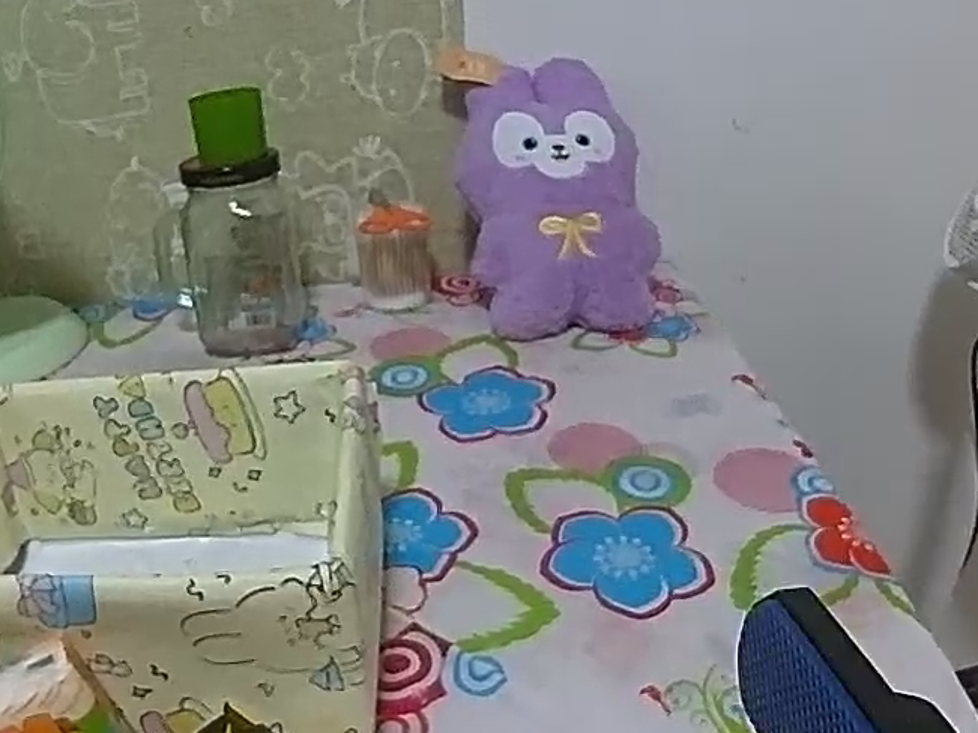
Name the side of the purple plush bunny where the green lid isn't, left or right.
right
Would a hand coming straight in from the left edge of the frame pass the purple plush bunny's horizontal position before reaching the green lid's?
no
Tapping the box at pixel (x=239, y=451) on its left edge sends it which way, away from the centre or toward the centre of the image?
toward the centre
